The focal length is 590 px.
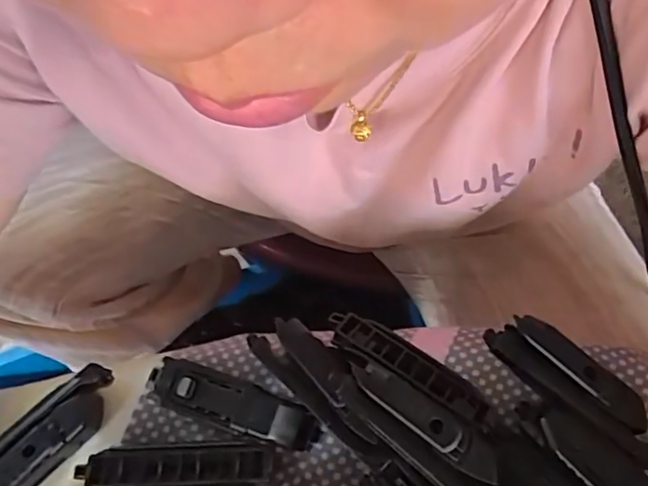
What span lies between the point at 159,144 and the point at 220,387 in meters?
0.13

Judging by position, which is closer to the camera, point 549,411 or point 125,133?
point 549,411

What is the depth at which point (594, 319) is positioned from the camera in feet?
1.09

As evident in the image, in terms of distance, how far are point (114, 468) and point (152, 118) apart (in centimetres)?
15.7

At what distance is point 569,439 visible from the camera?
0.23 metres

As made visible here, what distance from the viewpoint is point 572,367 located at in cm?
24.4

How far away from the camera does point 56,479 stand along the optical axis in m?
0.26

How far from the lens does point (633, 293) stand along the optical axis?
0.34m

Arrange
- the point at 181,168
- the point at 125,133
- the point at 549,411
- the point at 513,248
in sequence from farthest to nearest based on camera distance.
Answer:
1. the point at 513,248
2. the point at 181,168
3. the point at 125,133
4. the point at 549,411

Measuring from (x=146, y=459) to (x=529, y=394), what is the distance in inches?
6.51

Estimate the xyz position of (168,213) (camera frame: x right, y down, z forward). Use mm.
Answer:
(-120, -23, 460)

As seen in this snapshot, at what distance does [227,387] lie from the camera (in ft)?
0.83

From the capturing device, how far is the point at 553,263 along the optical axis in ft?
1.21

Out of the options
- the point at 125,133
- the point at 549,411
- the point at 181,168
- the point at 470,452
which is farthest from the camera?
the point at 181,168

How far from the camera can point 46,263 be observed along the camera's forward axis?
400mm

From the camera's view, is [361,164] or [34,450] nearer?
[34,450]

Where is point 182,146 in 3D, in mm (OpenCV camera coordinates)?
(-74, -51, 310)

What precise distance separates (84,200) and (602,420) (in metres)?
0.35

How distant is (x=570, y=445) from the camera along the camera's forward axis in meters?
0.23

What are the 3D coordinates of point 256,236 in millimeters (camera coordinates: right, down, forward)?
(-63, -7, 555)

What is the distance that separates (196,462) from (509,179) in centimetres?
18.7

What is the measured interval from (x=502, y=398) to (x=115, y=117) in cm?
21.9

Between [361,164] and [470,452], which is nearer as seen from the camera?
[470,452]
